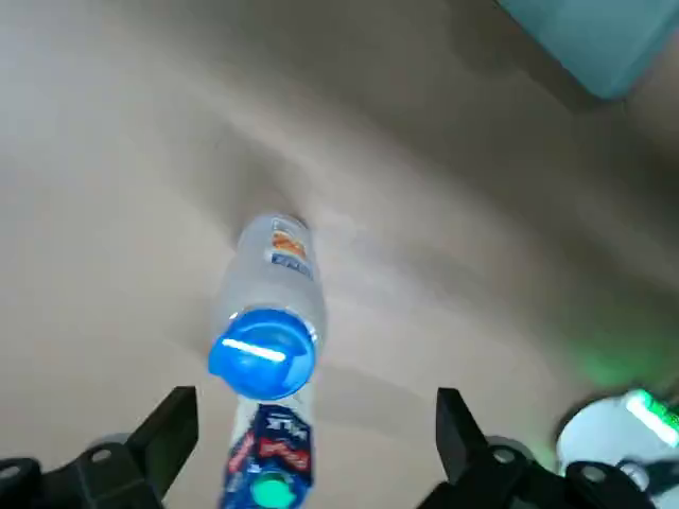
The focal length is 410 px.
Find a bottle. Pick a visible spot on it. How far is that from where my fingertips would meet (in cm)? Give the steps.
Where the fingertips would meet: at (319, 393), depth ≈ 15.6 cm
Bottle: at (267, 347), depth ≈ 26.3 cm
Forward = object depth - fingertip depth = 26.3 - 15.6 = 10.7 cm
Right of the fingertips ≈ -3.9 cm
Down from the fingertips ≈ 0.5 cm
Distance = √(forward² + right² + down²) = √(10.7² + (-3.9)² + 0.5²) = 11.4 cm
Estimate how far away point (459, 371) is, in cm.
59.3
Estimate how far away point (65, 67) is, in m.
0.408
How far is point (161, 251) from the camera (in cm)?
48.3
